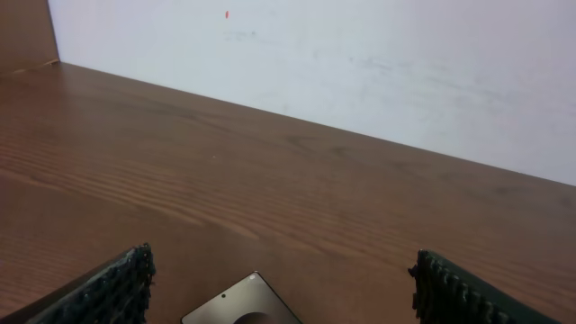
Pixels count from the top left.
Judging by eye, the spot at pixel (445, 264) is 8.0 cm from the camera.
The camera sees the spot at pixel (370, 211) at a depth of 40.2 cm.
The z-distance from the camera to the spot at pixel (473, 263) is 35.7 cm.
